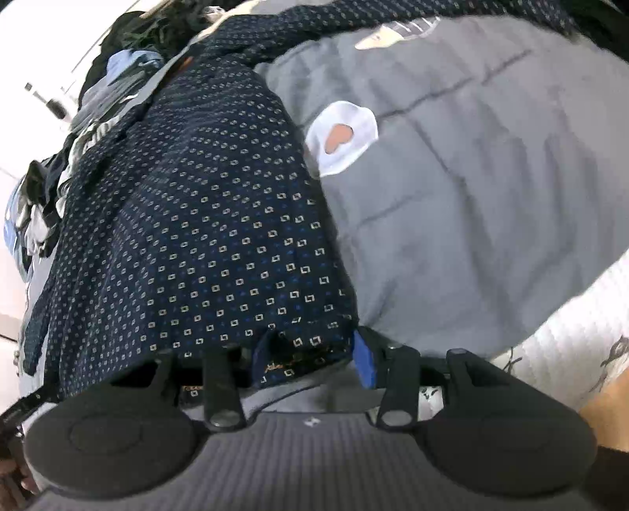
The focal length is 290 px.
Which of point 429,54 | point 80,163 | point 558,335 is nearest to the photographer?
point 558,335

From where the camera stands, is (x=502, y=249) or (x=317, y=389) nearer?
(x=502, y=249)

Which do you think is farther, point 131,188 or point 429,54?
point 131,188

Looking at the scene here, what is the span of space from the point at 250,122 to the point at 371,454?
0.260m

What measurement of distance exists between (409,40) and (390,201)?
193mm

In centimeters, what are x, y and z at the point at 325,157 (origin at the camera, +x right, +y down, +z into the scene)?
(1.1, -7.9, 20.4)

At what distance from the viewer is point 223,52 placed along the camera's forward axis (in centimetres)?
34.0

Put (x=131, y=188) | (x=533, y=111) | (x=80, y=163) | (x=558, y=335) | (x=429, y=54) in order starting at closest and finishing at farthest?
(x=558, y=335) → (x=533, y=111) → (x=429, y=54) → (x=131, y=188) → (x=80, y=163)

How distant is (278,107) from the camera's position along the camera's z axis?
0.783 feet

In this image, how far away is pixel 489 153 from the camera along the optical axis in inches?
5.80

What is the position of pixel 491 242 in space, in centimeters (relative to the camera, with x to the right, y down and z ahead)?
(9.5, -1.2, 13.4)

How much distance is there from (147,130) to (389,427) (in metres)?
0.464

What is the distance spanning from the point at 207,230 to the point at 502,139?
0.213 m

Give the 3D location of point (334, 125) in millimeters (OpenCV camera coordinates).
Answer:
(18, -110, 212)

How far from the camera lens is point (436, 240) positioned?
14.8 centimetres

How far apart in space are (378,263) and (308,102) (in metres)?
0.171

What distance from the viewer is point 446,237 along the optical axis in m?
0.146

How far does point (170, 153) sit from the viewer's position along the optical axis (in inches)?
11.15

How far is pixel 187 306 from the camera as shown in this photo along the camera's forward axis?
18.4 centimetres

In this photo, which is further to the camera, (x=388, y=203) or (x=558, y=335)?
(x=388, y=203)

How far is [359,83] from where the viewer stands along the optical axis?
219mm

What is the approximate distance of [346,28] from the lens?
0.838 feet

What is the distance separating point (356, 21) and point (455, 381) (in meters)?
0.355
